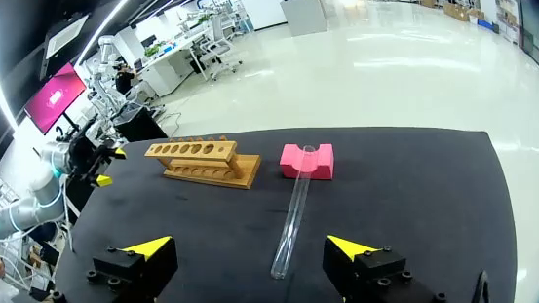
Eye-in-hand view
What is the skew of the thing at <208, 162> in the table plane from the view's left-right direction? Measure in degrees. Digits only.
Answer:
16
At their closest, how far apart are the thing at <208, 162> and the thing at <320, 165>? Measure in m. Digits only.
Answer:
0.058
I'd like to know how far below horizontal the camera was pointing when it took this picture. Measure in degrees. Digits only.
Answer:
43
